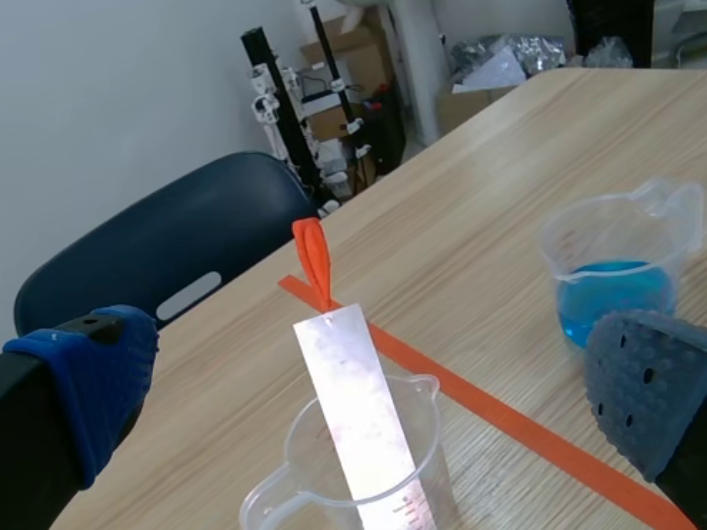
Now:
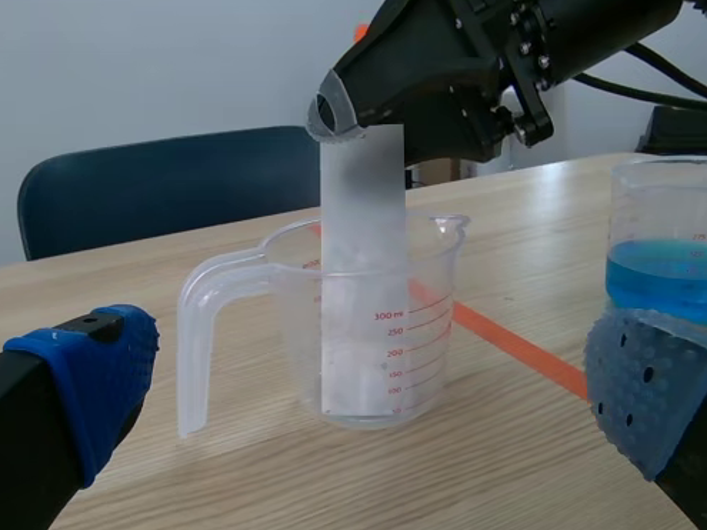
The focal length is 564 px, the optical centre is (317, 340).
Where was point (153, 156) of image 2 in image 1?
[116, 237]
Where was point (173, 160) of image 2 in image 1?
[135, 233]
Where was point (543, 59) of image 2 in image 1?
moved
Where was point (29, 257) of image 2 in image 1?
hidden
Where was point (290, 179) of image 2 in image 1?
[246, 208]
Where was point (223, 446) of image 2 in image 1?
out of view
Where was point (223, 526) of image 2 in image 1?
out of view
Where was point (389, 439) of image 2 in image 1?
out of view
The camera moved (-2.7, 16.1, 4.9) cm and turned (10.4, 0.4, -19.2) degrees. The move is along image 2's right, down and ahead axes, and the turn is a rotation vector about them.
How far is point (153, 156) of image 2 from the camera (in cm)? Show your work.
In image 1: (116, 237)
Lens distortion: small
With the camera's turn undone = (116, 237) rotated by (-10.4, -0.4, 19.2) degrees = (144, 279)
Disparity in y = 279 − 156 = 123 px
Pixels from centre = 279 − 340 = -61 px
Depth = (focal length × move down − pixels from centre × move ahead) ÷ disparity = (564 × 16.1 − (-61) × 4.9) ÷ 123 = (9080.4 − (-298.9)) ÷ 123 = 9379.3 ÷ 123 = 76.3 cm
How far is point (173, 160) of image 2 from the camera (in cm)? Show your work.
In image 1: (135, 233)
Lens distortion: small
With the camera's turn undone = (135, 233) rotated by (-10.4, -0.4, 19.2) degrees = (163, 282)
Disparity in y = 282 − 160 = 122 px
Pixels from centre = 282 − 340 = -58 px
Depth = (focal length × move down − pixels from centre × move ahead) ÷ disparity = (564 × 16.1 − (-58) × 4.9) ÷ 122 = (9080.4 − (-284.2)) ÷ 122 = 9364.6 ÷ 122 = 76.8 cm
